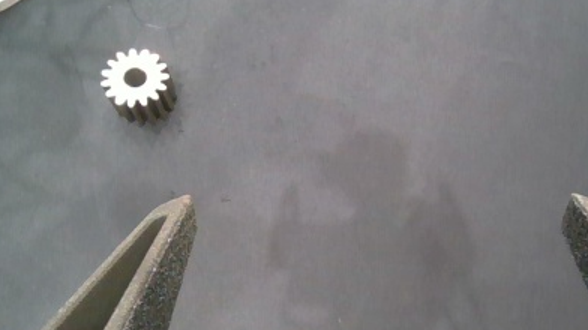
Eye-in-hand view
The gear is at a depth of 0.32 meters.
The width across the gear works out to 0.04 meters.
